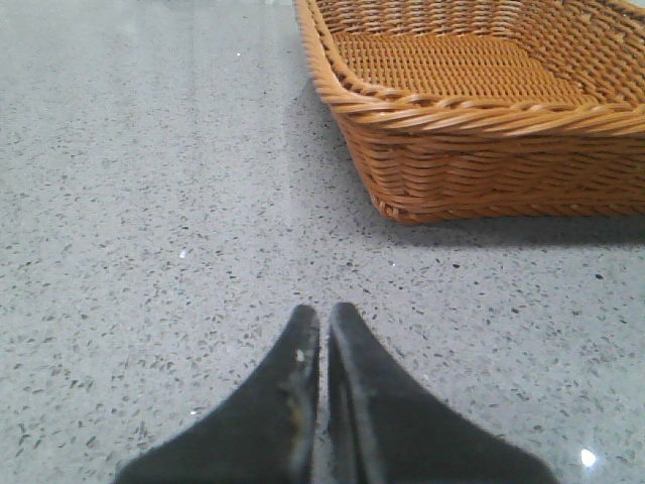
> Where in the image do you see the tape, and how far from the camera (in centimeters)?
tape not found
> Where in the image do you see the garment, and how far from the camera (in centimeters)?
no garment visible
